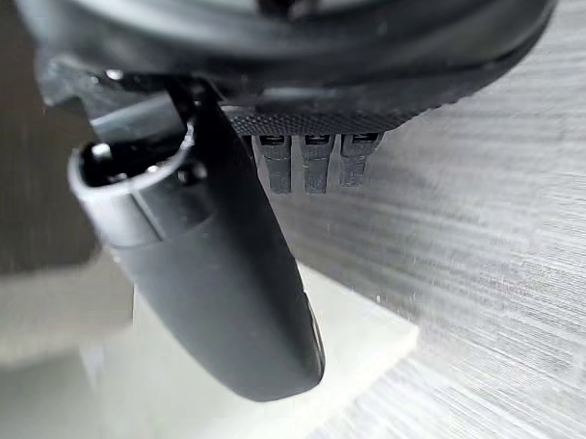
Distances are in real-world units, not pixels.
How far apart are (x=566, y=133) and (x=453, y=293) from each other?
0.335 m

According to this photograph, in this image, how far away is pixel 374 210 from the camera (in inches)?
27.46

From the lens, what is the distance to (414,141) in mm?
617

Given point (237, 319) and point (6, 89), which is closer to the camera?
point (237, 319)

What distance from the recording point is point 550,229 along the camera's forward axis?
1.528ft

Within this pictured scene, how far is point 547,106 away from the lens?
1.507ft

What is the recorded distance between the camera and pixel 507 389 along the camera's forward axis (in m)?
0.522

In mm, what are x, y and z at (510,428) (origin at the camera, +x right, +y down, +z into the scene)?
(405, 391, 519)

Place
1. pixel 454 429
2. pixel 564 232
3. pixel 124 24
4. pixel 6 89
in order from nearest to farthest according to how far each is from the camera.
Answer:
pixel 124 24
pixel 6 89
pixel 564 232
pixel 454 429

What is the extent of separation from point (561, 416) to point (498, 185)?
1.335 feet

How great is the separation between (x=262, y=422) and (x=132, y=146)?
1.342 feet

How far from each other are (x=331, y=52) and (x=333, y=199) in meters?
0.741

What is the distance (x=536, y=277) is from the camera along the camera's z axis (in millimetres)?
483

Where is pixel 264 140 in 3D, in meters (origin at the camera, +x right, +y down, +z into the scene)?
(-0.011, -0.030, 0.111)

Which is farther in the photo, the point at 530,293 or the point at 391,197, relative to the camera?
the point at 391,197

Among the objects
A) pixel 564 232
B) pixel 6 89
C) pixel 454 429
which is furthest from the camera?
pixel 454 429

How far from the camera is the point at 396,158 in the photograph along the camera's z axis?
649 mm

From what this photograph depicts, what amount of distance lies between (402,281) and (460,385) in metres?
0.231

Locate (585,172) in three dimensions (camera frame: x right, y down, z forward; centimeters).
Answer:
(45.1, -7.2, 43.1)

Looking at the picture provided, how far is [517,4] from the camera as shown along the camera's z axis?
0.046 metres

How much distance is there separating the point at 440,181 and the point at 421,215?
80mm

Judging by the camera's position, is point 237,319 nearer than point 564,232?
Yes

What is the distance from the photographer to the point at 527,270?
0.491 meters
